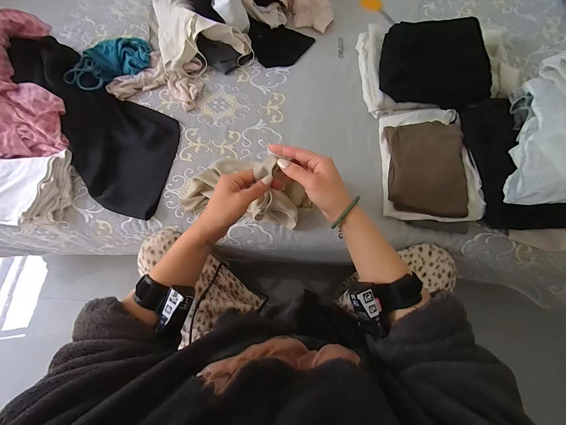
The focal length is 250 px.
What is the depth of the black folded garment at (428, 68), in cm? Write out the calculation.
Edges: (378, 66), (490, 66)
Physical size ≈ 28.5 cm
Size in pixels = 490 − 378 = 112 px
Depth = focal length × physical size / size in pixels = 250 × 28.5 / 112 = 63.6 cm
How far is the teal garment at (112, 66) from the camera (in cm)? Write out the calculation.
Edges: (63, 79), (149, 46)
Physical size ≈ 27.4 cm
Size in pixels = √((149 − 63)² + (79 − 46)²) = 92 px
Depth = focal length × physical size / size in pixels = 250 × 27.4 / 92 = 74.5 cm
